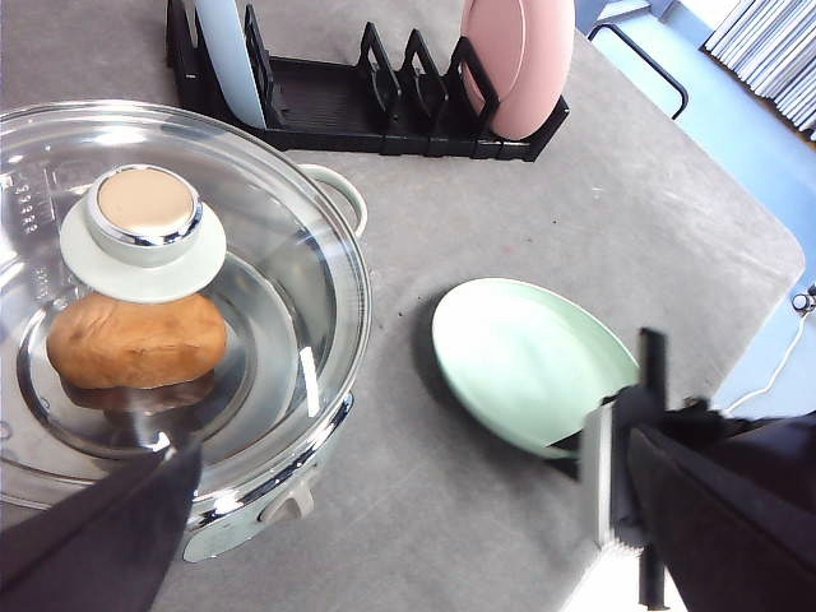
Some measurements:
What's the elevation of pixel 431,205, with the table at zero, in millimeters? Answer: About 0 millimeters
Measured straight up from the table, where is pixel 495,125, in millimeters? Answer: About 46 millimeters
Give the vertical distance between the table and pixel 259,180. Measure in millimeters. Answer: About 124 millimeters
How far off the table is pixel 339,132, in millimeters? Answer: About 22 millimeters
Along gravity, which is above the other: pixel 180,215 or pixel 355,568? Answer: Pixel 180,215
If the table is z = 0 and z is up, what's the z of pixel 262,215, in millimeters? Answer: About 101 millimeters
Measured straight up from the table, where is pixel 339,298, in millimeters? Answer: About 125 millimeters
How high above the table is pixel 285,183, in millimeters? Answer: About 129 millimeters
